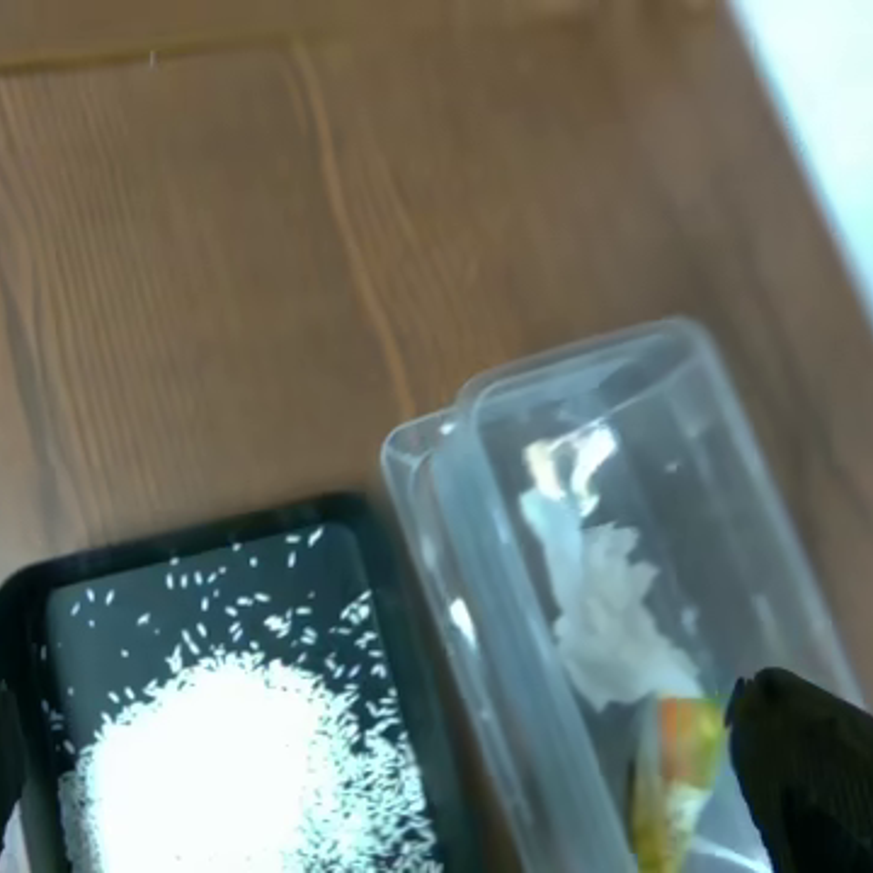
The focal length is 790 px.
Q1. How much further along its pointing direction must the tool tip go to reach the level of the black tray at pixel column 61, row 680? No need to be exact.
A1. 22 centimeters

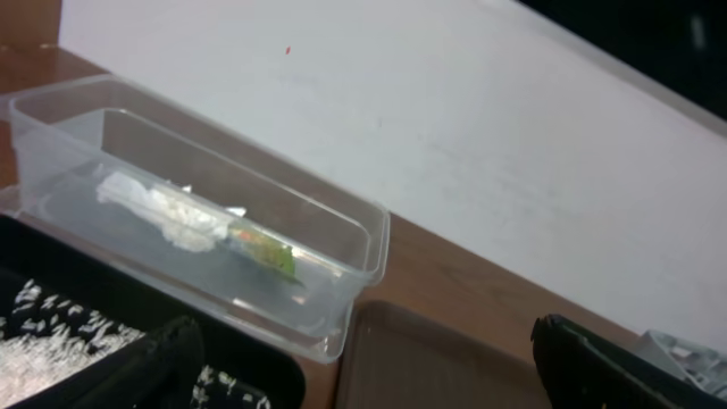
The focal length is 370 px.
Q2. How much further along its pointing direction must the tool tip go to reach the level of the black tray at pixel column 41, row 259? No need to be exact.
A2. 15 centimeters

